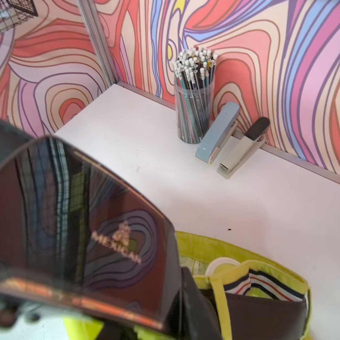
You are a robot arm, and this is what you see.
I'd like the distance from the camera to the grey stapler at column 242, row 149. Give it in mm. around 422 mm
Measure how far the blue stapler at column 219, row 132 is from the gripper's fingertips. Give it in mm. around 387 mm
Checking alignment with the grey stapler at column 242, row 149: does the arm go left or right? right
